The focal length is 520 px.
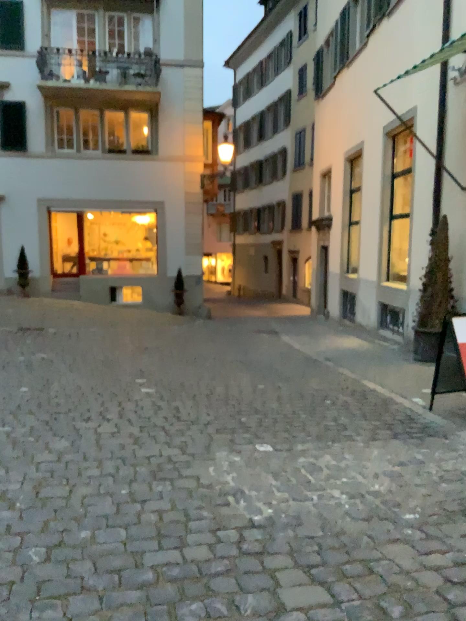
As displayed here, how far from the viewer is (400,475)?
3.55 m

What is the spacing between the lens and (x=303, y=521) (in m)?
2.76

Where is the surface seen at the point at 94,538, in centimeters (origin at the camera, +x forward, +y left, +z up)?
(245, 64, -110)

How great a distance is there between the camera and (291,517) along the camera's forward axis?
2805 mm

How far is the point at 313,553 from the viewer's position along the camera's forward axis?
245cm

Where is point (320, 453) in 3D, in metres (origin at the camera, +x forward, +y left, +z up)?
(3.83, -0.65, -1.10)

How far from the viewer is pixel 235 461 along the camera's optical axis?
11.6 feet

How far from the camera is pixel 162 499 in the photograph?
9.49 feet

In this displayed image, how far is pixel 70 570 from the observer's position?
220 centimetres

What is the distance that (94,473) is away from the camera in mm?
3205

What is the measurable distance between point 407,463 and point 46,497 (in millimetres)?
2470

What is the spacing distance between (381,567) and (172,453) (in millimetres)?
1653

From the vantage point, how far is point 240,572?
2.26m

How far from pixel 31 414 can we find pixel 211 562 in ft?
8.31

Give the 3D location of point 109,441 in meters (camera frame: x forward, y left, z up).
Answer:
(3.78, 0.89, -1.00)
